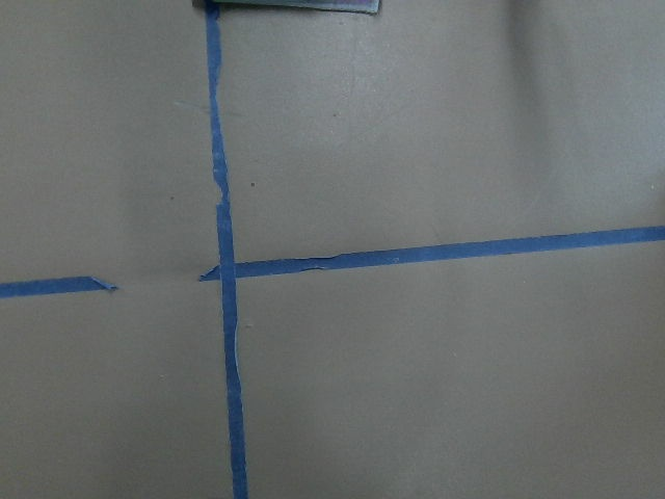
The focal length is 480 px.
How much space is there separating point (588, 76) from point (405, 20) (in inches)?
5.35

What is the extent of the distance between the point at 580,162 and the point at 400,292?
156mm

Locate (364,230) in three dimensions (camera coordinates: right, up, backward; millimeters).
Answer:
(21, 12, -327)

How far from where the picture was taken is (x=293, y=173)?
329 millimetres

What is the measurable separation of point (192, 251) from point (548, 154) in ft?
0.831

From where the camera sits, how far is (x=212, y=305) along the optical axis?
320 mm

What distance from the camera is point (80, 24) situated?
335 mm

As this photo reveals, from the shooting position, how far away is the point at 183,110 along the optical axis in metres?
0.331

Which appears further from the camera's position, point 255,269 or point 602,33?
point 602,33

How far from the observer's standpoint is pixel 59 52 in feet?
1.091

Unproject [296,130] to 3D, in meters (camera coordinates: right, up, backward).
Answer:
(-0.026, 0.081, -0.332)

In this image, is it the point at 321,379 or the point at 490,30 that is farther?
the point at 490,30

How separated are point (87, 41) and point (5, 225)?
13.8 centimetres

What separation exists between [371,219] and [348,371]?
103mm

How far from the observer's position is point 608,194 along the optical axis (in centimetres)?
33.3

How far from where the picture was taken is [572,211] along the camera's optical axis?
0.332 metres

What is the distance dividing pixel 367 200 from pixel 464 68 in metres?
0.118

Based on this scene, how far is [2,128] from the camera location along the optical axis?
1.072ft

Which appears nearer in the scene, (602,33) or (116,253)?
(116,253)

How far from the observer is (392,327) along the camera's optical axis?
1.055 ft

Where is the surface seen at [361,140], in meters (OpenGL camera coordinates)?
(0.019, 0.074, -0.332)
